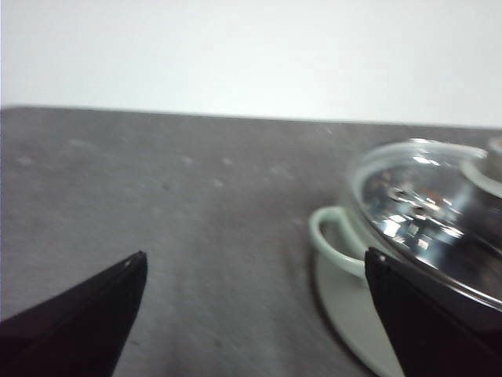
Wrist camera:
Query: If the gripper moves 50 cm in the direction it points, is it still short of the lid at x=413, y=188, or not? Answer yes or no.
Result: no
Query: Must the jaws be moved left so they line up with the lid at x=413, y=188? Answer yes or no.
Result: no
